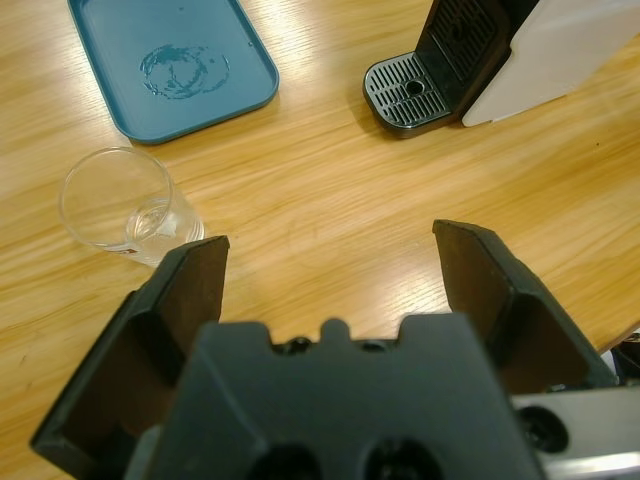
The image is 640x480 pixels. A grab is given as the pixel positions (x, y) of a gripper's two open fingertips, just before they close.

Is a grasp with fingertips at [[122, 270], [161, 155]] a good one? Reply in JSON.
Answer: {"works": true}

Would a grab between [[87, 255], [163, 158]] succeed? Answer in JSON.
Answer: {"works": true}

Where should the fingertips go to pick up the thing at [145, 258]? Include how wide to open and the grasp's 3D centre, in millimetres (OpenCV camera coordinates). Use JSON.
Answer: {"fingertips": [[75, 249], [157, 155]], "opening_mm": 90, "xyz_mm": [-155, -44, 220]}

